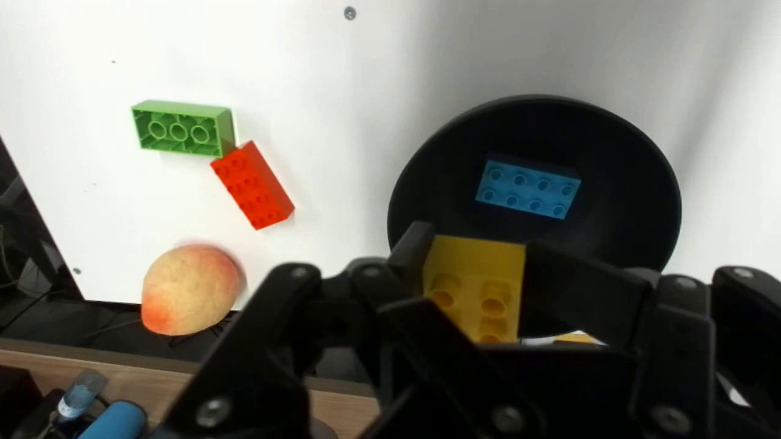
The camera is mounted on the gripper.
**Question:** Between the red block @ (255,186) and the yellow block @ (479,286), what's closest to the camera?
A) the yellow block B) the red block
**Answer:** A)

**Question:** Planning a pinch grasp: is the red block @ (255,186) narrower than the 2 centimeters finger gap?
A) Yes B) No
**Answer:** B)

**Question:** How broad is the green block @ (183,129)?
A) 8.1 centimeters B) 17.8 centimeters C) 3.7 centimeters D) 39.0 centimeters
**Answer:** C)

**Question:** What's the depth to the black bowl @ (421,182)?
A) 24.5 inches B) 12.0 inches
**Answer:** B)

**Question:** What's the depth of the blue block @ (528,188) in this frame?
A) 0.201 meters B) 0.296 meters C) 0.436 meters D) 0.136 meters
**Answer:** B)

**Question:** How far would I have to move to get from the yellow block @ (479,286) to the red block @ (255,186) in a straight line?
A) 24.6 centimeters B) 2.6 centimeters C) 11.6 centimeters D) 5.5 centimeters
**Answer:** A)

